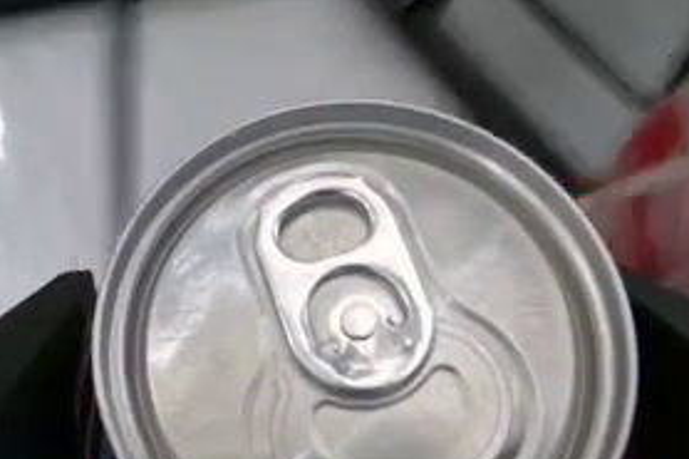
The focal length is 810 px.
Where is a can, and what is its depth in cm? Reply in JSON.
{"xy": [365, 356], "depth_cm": 8.2}
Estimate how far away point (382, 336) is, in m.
0.083
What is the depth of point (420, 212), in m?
0.093
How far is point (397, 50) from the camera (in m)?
0.429
